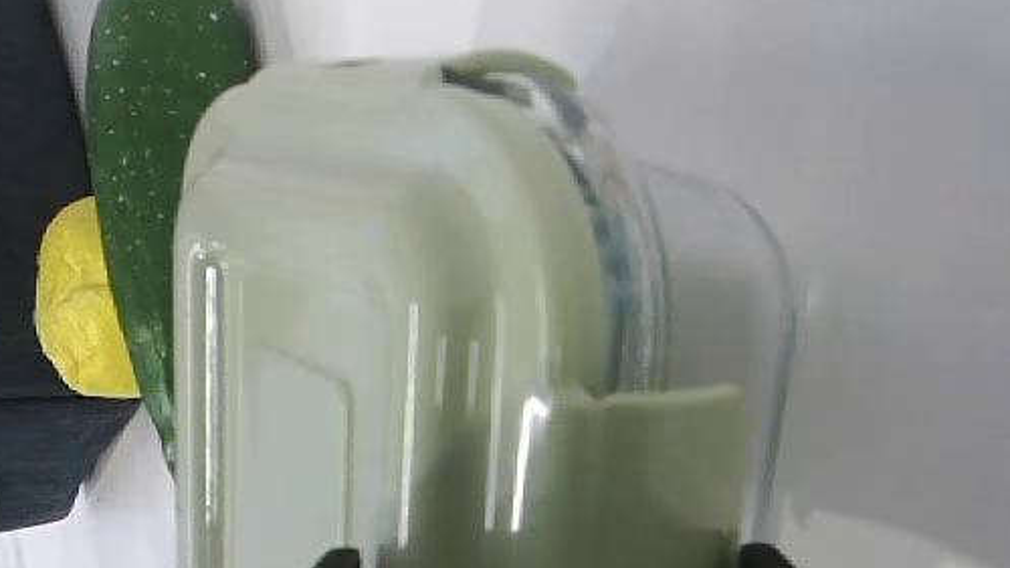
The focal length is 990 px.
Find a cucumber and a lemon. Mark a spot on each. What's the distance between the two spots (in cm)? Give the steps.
Cucumber: at (172, 37), depth ≈ 24.6 cm
Lemon: at (77, 326), depth ≈ 27.6 cm
Offset in the image plane ≈ 7.8 cm
Depth offset = 27.6 − 24.6 = 3.0 cm
Total distance = √(offset in the image plane² + depth offset²) = √(7.8² + 3.0²) = 8.4 cm
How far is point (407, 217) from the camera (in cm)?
9.6
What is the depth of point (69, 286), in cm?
27.3
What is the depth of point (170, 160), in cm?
23.9
